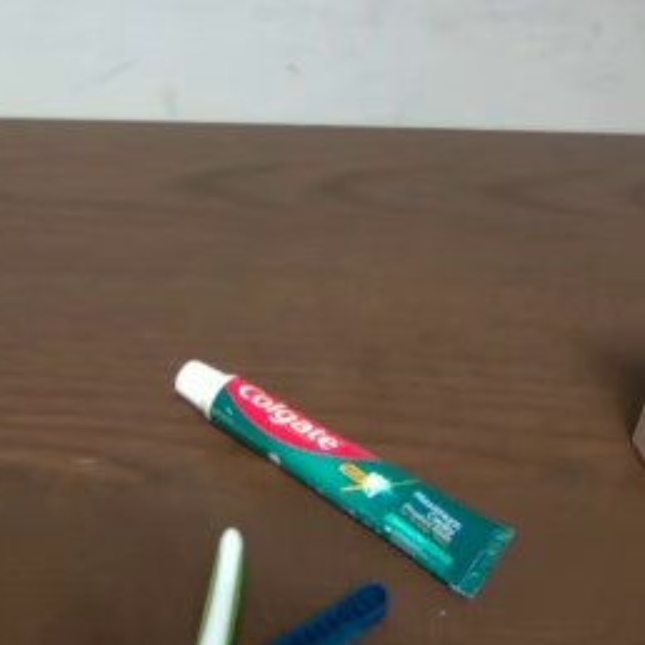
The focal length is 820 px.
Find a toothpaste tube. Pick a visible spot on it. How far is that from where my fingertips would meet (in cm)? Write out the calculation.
Where the fingertips would meet: pixel (302, 556), depth ≈ 9.5 cm
Toothpaste tube: pixel (343, 478), depth ≈ 29.9 cm
Forward = object depth - fingertip depth = 29.9 - 9.5 = 20.4 cm
Right of the fingertips ≈ 1.3 cm
Down from the fingertips ≈ 4.3 cm
Total distance = √(forward² + right² + down²) = √(20.4² + 1.3² + 4.3²) = 20.9 cm
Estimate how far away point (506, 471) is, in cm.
32.7
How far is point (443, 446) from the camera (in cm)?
33.7
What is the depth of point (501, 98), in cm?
60.7
